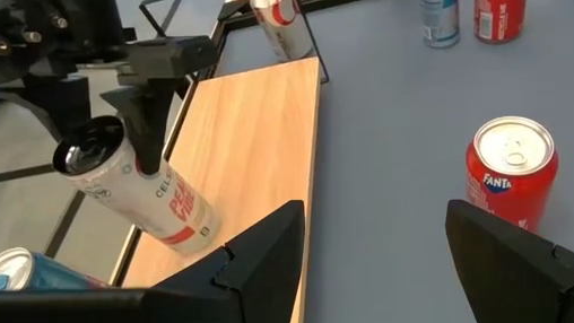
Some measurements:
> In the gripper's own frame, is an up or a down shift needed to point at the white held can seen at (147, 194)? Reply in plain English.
For pointing at the white held can seen at (147, 194), the required vertical shift in the gripper's own frame is down.
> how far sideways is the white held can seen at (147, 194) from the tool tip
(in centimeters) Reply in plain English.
With respect to the gripper tips, the lateral displacement of the white held can seen at (147, 194) is 16.2 centimeters to the left.
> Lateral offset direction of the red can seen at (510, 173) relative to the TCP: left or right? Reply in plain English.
In this image, the red can seen at (510, 173) sits on the gripper's right.
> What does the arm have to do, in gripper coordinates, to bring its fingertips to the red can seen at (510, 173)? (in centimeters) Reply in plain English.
In the end effector's own frame, reaching the red can seen at (510, 173) takes a move of 10.6 centimeters to the right, 4.4 centimeters down and 13.6 centimeters forward.
